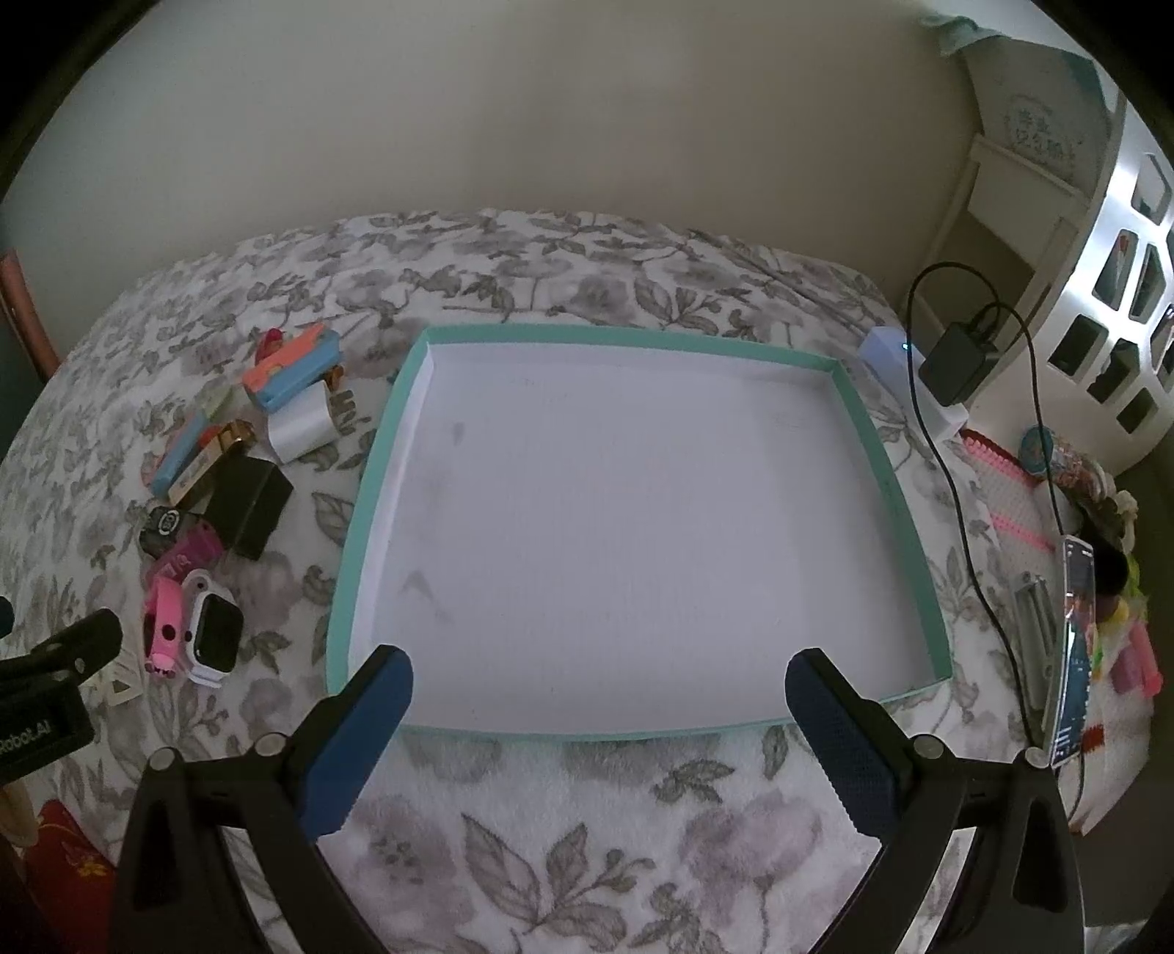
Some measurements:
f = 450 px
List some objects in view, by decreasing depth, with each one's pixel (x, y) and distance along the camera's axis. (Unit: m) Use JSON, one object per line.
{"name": "white power adapter", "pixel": [883, 349], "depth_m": 0.318}
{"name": "white tray", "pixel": [577, 531], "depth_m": 0.225}
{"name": "black box", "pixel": [249, 496], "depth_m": 0.191}

